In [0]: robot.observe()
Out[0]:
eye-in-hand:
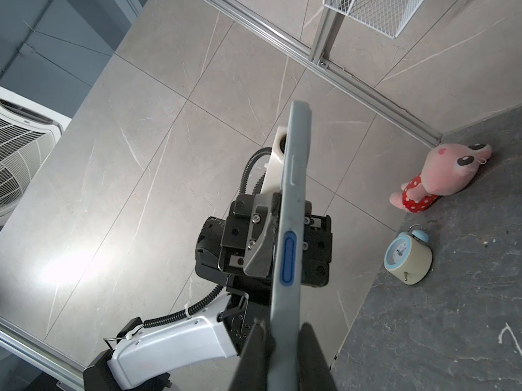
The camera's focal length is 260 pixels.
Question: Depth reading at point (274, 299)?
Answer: 8.2 cm.

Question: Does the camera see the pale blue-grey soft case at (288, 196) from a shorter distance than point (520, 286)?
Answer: yes

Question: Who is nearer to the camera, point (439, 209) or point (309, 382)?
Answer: Point (309, 382), by the look of it.

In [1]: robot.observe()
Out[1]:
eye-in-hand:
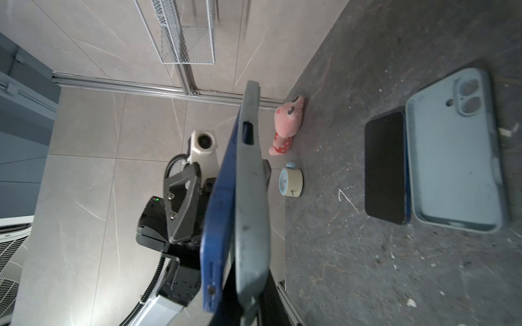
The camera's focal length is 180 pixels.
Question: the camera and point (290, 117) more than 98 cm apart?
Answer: no

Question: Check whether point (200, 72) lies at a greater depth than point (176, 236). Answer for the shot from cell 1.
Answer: yes

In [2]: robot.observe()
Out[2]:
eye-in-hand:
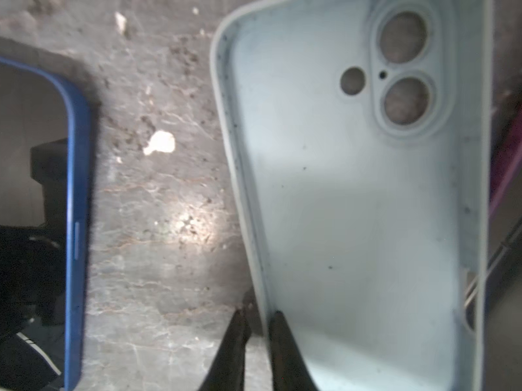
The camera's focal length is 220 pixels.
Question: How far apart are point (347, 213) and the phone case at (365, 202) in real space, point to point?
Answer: Just about 0.7 cm.

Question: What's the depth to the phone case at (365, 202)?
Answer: Approximately 7.9 cm.

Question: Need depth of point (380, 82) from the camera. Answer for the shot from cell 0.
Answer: Around 67.8 cm.

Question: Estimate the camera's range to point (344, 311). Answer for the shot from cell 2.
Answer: The camera is 8.9 cm from point (344, 311).

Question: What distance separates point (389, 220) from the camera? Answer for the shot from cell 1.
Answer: The depth is 26.1 cm.

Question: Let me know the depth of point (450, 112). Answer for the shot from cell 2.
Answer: 7.0 cm.

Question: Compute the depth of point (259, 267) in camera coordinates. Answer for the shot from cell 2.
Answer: Depth: 8.7 cm.

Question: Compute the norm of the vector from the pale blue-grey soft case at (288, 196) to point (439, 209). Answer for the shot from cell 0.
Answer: My estimate is 57.8 cm.

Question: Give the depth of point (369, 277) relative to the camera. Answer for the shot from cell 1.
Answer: It's roughly 29.9 cm from the lens.

